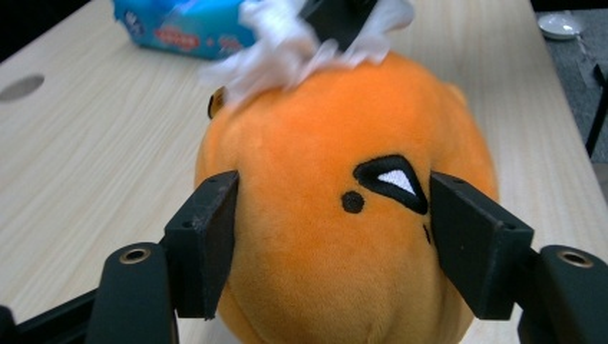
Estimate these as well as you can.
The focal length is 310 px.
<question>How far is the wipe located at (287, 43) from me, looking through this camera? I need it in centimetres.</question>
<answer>10.3 cm.</answer>
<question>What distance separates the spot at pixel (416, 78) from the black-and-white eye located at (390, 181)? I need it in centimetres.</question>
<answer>5.0 cm.</answer>
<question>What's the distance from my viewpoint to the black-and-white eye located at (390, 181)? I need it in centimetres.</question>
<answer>8.4 cm.</answer>
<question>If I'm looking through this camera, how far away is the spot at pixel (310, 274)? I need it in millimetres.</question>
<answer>77 mm.</answer>
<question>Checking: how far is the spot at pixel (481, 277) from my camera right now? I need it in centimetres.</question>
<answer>7.0 cm.</answer>
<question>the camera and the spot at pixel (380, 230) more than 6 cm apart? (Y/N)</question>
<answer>Y.</answer>
